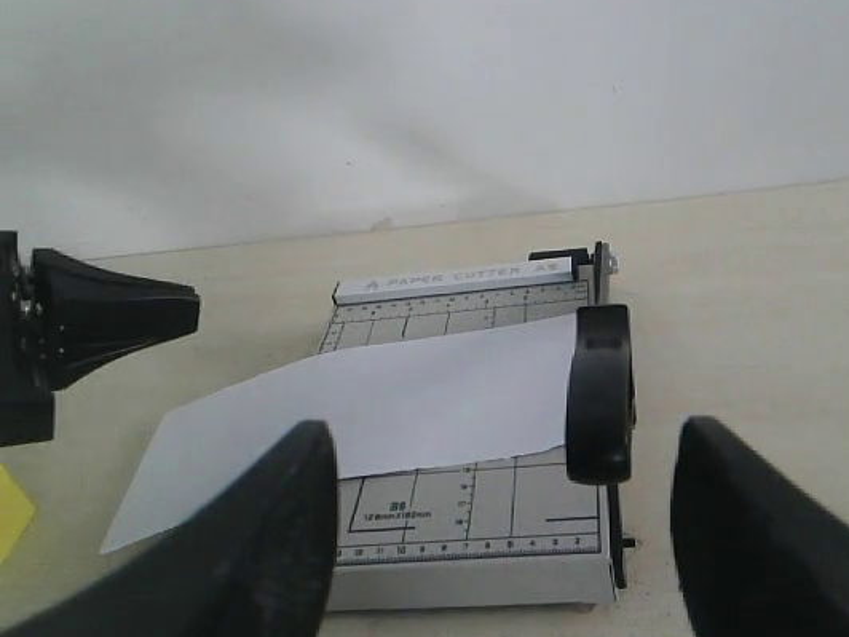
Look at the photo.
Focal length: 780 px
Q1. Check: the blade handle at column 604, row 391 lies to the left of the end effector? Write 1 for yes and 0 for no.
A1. 0

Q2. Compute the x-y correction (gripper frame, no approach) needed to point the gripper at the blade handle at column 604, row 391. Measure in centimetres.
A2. 2.9 right, 4.1 down

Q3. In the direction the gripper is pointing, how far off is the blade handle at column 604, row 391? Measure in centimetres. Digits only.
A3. 9.6

